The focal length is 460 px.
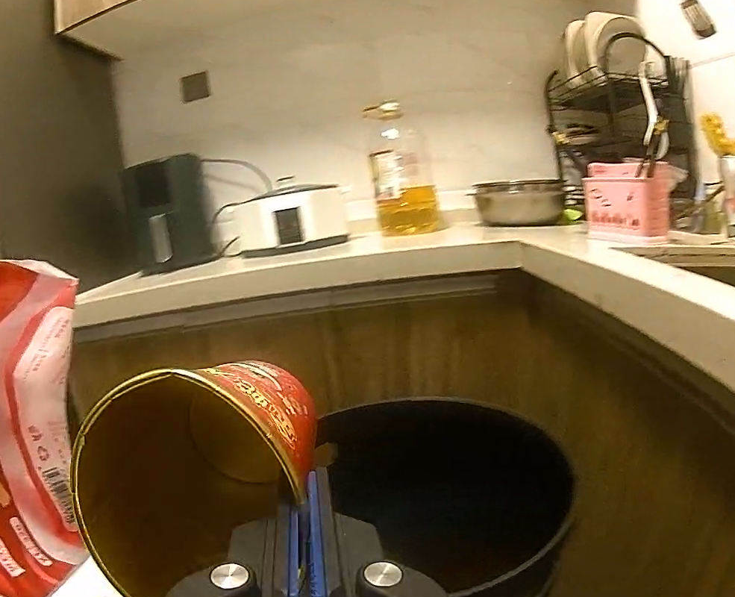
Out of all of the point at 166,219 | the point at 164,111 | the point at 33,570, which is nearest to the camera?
the point at 33,570

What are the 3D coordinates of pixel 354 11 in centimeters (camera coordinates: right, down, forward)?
(-0.5, -88.6, 121.9)

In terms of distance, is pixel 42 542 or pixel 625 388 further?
pixel 625 388

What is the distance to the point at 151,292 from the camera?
805 mm

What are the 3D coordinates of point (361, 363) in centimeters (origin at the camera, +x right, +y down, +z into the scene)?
(-1.1, 11.8, 84.2)

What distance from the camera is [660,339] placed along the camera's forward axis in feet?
1.138

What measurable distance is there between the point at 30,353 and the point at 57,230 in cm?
99.5

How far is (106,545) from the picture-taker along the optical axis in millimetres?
98

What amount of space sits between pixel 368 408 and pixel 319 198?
748mm

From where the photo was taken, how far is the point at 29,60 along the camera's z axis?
0.798 m

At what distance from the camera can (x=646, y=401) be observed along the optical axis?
0.417 m

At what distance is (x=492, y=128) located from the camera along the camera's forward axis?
1.291m

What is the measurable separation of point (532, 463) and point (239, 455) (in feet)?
0.788

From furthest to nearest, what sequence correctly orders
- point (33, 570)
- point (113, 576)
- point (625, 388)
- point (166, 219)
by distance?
point (166, 219) → point (625, 388) → point (33, 570) → point (113, 576)

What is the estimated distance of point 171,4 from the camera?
969 mm

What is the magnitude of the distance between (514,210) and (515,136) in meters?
0.342

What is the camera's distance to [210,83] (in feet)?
4.138

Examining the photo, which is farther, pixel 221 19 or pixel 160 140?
pixel 160 140

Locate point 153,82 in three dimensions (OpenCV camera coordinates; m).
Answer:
(-0.645, -0.724, 1.252)

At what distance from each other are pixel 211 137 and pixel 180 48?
34.0cm

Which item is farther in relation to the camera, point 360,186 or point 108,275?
point 360,186

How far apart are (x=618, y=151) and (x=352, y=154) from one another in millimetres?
731

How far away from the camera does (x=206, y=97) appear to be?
126.8 cm
